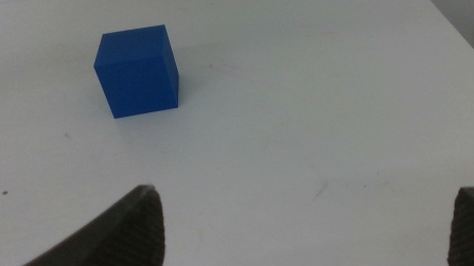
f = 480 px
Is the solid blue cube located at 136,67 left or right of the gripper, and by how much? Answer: Left: 11.6 cm.
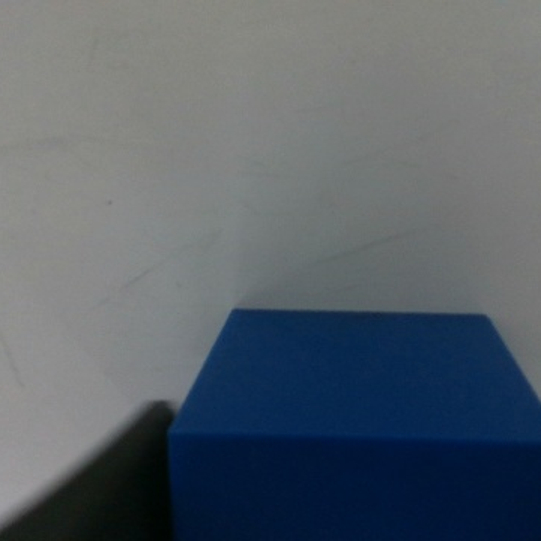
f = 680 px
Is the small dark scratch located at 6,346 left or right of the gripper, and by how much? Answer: Left: 7.1 cm.
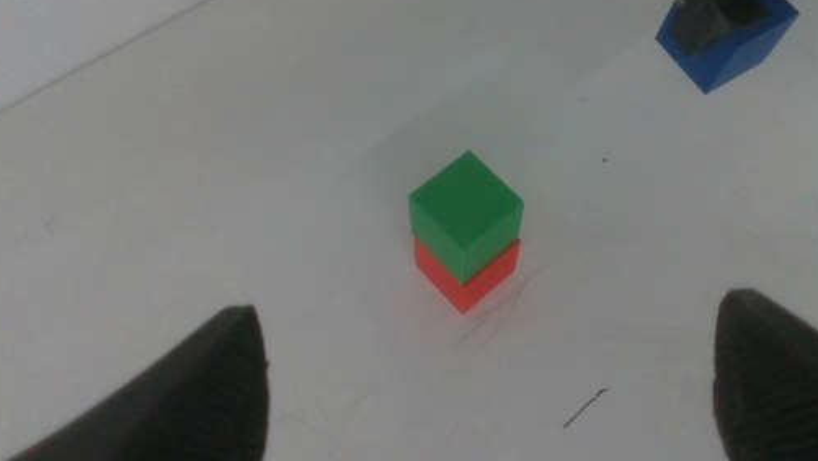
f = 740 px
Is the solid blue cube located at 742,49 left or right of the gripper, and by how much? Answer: Right: 13.8 cm.
